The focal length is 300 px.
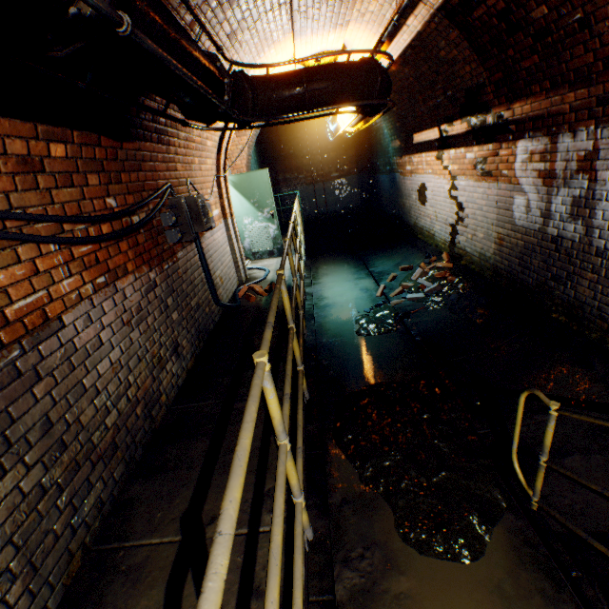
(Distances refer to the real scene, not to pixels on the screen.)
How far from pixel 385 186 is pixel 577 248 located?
8509 mm

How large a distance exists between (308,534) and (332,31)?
6.12 meters

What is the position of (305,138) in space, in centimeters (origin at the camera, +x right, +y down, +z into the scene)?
(6, -706, 1295)

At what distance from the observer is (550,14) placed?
280 cm

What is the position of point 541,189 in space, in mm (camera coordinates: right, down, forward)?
(2909, -1405, 3730)

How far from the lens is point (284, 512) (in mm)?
1957

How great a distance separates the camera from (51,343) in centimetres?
189

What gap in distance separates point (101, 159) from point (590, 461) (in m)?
4.88

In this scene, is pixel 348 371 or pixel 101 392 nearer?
pixel 101 392

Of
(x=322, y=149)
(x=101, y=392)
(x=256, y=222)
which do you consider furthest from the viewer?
(x=322, y=149)

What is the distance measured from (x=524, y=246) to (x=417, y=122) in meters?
4.15

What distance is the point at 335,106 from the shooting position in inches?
141

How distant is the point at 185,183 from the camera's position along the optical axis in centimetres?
419

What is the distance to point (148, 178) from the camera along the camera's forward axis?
3.20 meters

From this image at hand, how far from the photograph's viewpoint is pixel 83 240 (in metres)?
2.11

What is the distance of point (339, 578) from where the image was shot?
7.89 feet

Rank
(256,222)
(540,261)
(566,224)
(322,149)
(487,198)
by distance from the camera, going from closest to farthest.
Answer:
(566,224)
(540,261)
(487,198)
(256,222)
(322,149)

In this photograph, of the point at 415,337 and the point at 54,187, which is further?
the point at 415,337

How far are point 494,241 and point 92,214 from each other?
536cm

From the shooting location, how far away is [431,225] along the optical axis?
7395 millimetres

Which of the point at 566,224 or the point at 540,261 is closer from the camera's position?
the point at 566,224

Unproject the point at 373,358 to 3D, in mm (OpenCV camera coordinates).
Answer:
(1121, 874, 4949)

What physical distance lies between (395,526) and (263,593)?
5.04ft
